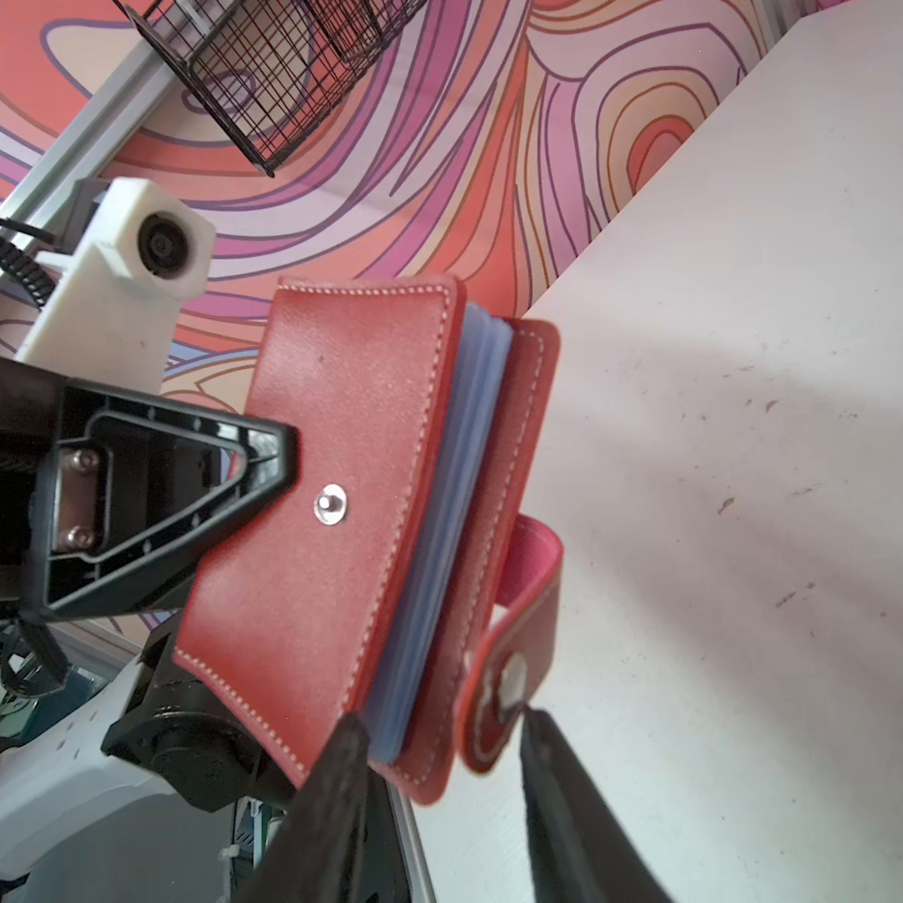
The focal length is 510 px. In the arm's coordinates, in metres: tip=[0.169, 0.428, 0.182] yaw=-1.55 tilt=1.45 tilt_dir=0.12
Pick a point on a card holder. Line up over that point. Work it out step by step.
Card holder: at (287, 615)
Going straight down, the gripper lands at: (450, 752)
Error right in the picture ≈ -0.026 m
Error up in the picture ≈ 0.028 m
Picture right, in the arm's axes = (cos(yaw), sin(yaw)) = (cos(-1.55), sin(-1.55)) = (0.021, -1.000)
Picture up, in the arm's axes = (-sin(yaw), cos(yaw)) = (1.000, 0.021)
Move = error right * picture right + error up * picture up = -0.026 * (0.021, -1.000) + 0.028 * (1.000, 0.021) = (0.027, 0.027) m
Goal = tip + move = (0.169, 0.428) + (0.027, 0.027) = (0.196, 0.455) m
Distance to move = sqrt(0.027^2 + 0.027^2) = 0.038 m
Lined up already (within 0.02 m)? 0.038 >= 0.02, so no
